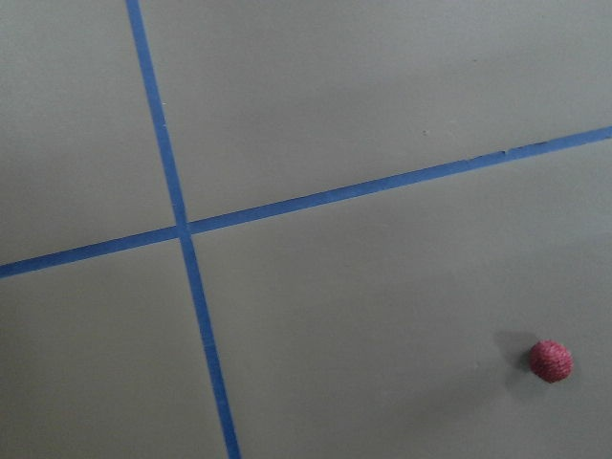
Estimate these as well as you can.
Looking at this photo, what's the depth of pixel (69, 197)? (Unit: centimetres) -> About 34.8 centimetres.
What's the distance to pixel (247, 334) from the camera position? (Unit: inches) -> Somewhere near 13.9 inches.
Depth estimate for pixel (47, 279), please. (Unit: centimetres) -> I'd estimate 34.8 centimetres.
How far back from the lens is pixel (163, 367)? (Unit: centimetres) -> About 35.1 centimetres from the camera.
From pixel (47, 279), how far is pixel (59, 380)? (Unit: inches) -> Around 3.1 inches, point to point.
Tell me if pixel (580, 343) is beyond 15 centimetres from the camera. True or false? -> True.
